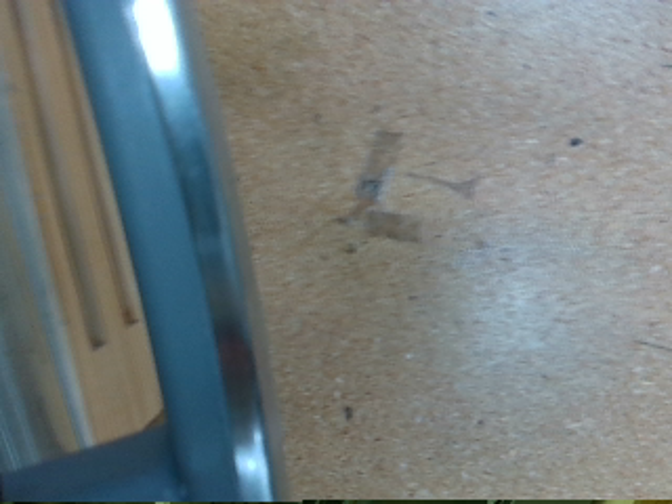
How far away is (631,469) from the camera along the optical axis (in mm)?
277

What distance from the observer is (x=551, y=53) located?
0.806 feet

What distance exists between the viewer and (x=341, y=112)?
0.867ft

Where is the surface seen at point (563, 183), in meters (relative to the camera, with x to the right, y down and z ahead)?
(0.086, -0.027, 0.255)

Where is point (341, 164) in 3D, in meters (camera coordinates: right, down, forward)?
(-0.002, -0.036, 0.269)

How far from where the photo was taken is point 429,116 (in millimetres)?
259

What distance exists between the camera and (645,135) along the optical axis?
0.246 metres

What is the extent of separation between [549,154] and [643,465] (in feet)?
0.458

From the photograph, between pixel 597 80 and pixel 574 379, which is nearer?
pixel 597 80

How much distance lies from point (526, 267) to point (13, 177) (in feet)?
0.640

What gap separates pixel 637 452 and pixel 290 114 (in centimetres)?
20.5

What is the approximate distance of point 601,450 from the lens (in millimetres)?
278

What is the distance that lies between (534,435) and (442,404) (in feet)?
0.136

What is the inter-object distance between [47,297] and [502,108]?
0.604ft

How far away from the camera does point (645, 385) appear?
0.878 feet

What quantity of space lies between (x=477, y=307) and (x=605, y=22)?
0.121m

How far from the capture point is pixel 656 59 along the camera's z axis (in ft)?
0.787

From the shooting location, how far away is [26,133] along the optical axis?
0.228 meters

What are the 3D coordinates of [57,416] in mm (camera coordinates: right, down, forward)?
(-103, 59, 230)

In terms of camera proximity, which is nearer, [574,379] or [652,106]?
[652,106]

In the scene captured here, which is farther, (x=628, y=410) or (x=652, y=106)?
(x=628, y=410)
